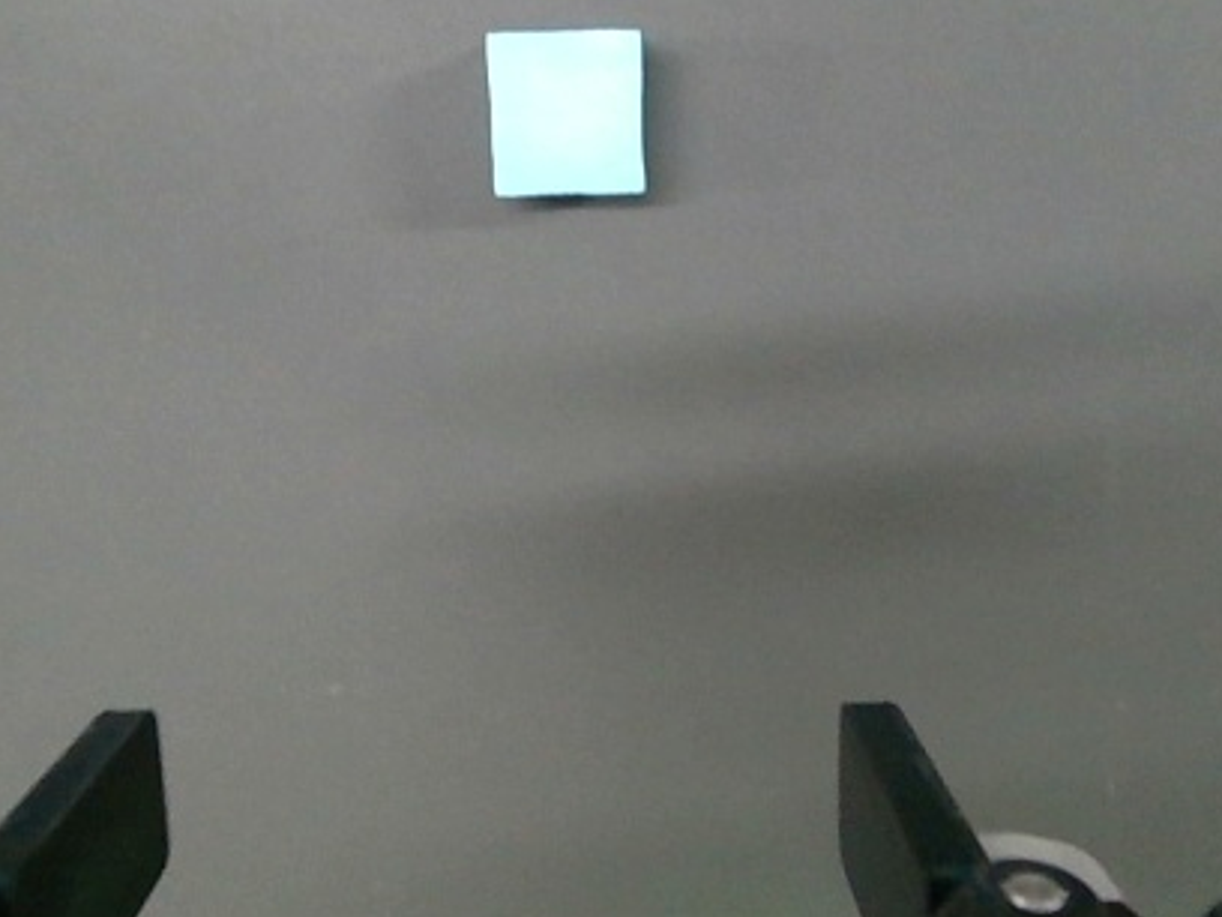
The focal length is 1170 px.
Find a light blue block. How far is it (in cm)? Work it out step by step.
Position in the image: (564, 88)
Endpoints: (564, 30), (567, 191)
Size in the image = √((567 − 564)² + (191 − 30)²) = 161 px
Actual size ≈ 6.1 cm
Depth = focal length × actual size ÷ size in the image = 1170 × 6.1 ÷ 161 = 44.3 cm
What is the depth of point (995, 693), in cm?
56.4
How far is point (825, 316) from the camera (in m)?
0.52
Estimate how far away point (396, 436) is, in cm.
53.6
